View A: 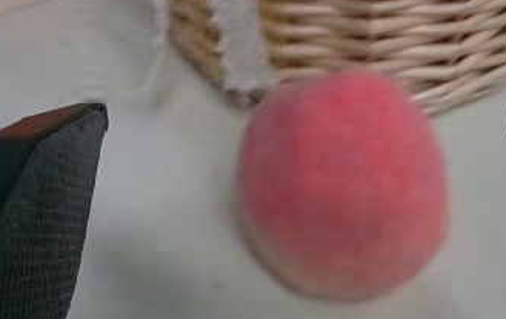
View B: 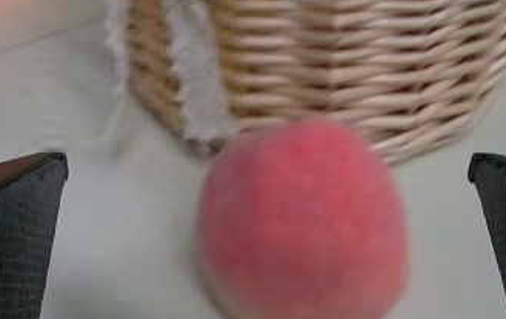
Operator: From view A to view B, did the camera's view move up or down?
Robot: up
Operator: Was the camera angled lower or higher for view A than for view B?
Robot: lower
